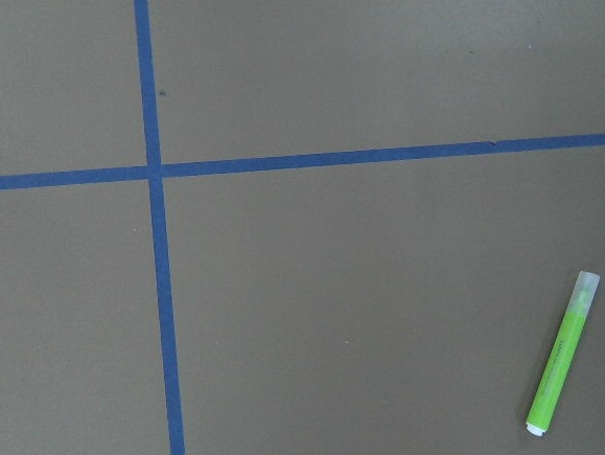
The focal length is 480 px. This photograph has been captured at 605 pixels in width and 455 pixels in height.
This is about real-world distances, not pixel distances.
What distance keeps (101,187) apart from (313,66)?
187 millimetres

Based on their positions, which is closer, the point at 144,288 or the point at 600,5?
the point at 144,288

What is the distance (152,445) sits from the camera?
0.349 meters

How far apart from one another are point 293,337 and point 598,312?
252mm

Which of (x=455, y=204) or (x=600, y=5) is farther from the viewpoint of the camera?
(x=600, y=5)

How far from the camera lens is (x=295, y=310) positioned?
0.368 meters

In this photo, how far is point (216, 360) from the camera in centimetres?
35.9

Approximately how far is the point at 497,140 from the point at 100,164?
1.026 feet

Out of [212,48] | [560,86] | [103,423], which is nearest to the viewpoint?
[103,423]

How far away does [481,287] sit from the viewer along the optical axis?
38.4 cm

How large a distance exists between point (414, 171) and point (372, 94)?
0.070 meters

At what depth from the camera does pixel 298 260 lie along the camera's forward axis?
371 mm

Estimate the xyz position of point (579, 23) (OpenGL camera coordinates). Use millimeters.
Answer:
(239, 176, -414)

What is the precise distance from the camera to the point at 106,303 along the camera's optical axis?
0.355m

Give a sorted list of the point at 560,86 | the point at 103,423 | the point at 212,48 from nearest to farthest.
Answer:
1. the point at 103,423
2. the point at 212,48
3. the point at 560,86

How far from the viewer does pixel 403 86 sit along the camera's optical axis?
393mm

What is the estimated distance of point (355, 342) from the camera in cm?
37.0

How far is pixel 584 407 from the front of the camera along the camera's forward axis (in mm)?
383

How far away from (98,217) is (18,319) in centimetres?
9.1

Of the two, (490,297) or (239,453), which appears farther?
(490,297)

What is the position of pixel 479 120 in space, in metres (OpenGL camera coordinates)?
(0.145, 0.088, -0.397)

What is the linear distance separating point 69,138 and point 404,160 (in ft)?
0.837

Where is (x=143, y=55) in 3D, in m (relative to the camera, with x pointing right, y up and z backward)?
(-0.121, 0.130, -0.374)
